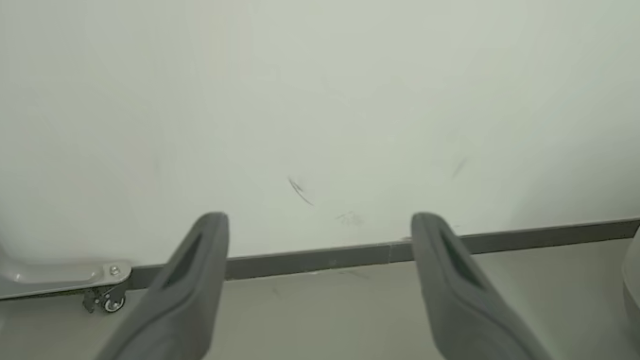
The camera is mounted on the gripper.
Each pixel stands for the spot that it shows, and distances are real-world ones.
I want to know how far the spot at pixel (265, 187) is from the spot at pixel (395, 126).
About 0.223 m.
Range to the spot at pixel (373, 215)?
About 0.779 m.
depth of the spot at pixel (395, 126)
About 0.690 m.
How far is it from the spot at pixel (373, 215) over to the spot at pixel (506, 218)?
About 0.248 m.
